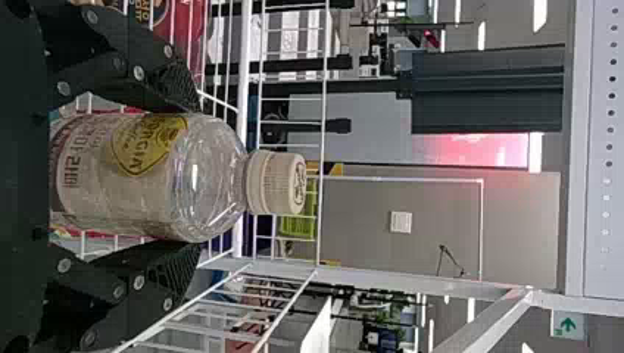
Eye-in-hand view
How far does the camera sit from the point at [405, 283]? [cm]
It's 33.1 cm away.
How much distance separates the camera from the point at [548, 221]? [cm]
Depth: 175.8 cm.
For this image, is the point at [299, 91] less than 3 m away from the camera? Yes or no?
Yes
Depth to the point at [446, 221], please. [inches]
Somewhere near 73.5 in.
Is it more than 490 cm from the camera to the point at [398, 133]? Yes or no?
No
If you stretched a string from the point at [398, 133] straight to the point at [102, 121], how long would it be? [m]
The distance is about 1.935 m.
